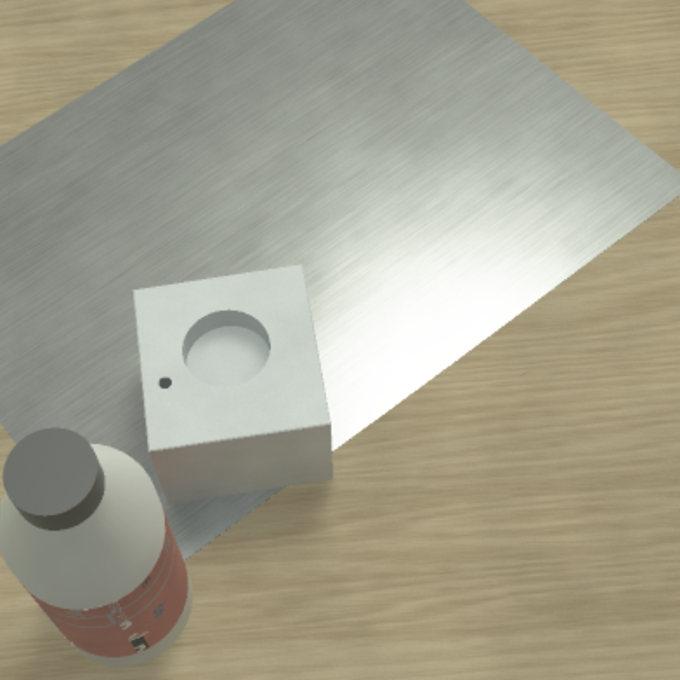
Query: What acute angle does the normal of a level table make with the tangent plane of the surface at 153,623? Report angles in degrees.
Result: 0°
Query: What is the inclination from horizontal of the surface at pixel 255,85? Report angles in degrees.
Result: 0°
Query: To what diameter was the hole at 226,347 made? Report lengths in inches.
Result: 1.4 inches
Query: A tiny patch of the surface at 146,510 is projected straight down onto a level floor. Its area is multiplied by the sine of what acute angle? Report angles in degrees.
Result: 30°
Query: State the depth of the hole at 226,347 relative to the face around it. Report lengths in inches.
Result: 0.5 inches
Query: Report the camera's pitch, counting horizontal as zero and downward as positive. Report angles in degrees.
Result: 60°
